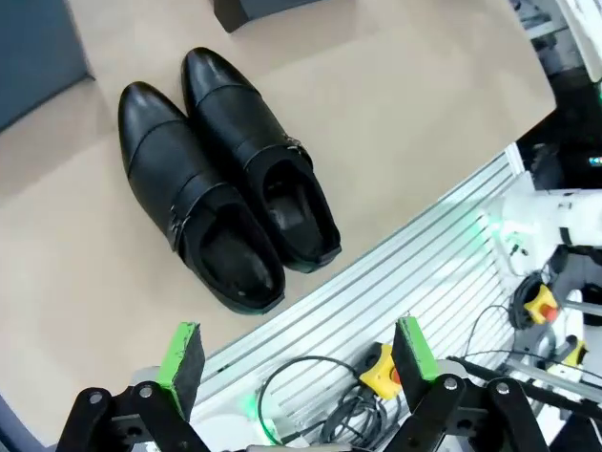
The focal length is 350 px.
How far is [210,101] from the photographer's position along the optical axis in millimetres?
330

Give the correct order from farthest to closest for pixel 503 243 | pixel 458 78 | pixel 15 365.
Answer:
1. pixel 503 243
2. pixel 458 78
3. pixel 15 365

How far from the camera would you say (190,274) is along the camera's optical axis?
0.369 meters

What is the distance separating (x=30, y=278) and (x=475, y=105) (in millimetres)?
706

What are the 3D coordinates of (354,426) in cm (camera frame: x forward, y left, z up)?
(59.8, -10.6, -39.4)

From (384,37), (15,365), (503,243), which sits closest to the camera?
(15,365)

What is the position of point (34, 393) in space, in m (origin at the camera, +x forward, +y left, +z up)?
(0.294, 0.324, -0.201)

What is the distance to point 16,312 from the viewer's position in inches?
11.47

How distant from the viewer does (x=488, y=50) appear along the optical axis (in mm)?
556

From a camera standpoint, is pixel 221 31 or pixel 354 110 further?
pixel 354 110

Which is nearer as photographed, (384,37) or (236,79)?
(236,79)

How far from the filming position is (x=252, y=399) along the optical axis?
1.715 feet

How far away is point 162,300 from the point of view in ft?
1.173

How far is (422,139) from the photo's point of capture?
1.583ft

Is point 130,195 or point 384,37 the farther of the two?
point 384,37

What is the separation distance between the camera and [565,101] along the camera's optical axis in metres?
1.272

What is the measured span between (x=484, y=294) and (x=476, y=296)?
0.096 feet

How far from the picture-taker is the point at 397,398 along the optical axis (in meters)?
0.633

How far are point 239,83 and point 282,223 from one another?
15.8 centimetres

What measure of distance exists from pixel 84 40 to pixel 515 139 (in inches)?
28.69

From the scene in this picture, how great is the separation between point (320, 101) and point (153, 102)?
0.683 feet

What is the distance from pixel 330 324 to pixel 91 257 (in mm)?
400

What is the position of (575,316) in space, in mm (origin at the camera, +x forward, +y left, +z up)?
(828, -878, -285)
